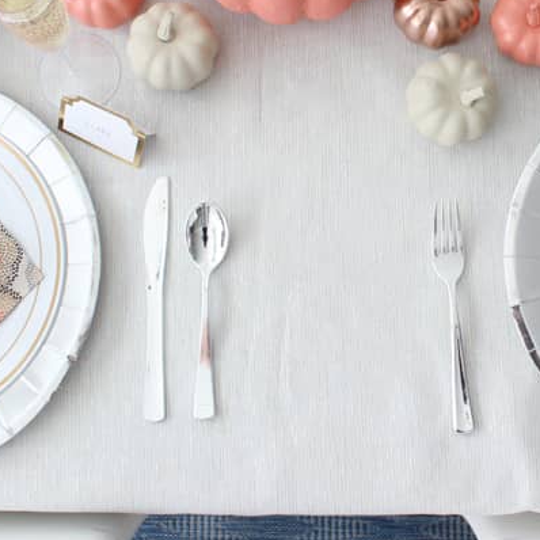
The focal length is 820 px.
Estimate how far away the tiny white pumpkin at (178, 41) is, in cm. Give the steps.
Edges: (125, 47), (220, 47)
True size parallel to the image plane ~ 10.8 cm
Size in pixels = 220 - 125 = 95 px
Depth = focal length * true size / size in pixels = 820 * 10.8 / 95 = 93.2 cm
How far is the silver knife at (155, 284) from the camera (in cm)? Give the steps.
Edges: (156, 179), (152, 423)
True size parallel to the image plane ~ 27.3 cm
Size in pixels = sqrt((156 - 152)**2 + (423 - 179)**2) = 244 px
Depth = focal length * true size / size in pixels = 820 * 27.3 / 244 = 91.7 cm
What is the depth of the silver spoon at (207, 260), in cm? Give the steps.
Edges: (207, 203), (207, 420)
True size parallel to the image plane ~ 24.6 cm
Size in pixels = 420 - 203 = 217 px
Depth = focal length * true size / size in pixels = 820 * 24.6 / 217 = 93.0 cm
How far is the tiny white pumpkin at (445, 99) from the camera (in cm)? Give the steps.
Edges: (450, 51), (450, 147)
True size parallel to the image plane ~ 10.9 cm
Size in pixels = 147 - 51 = 96 px
Depth = focal length * true size / size in pixels = 820 * 10.9 / 96 = 93.1 cm
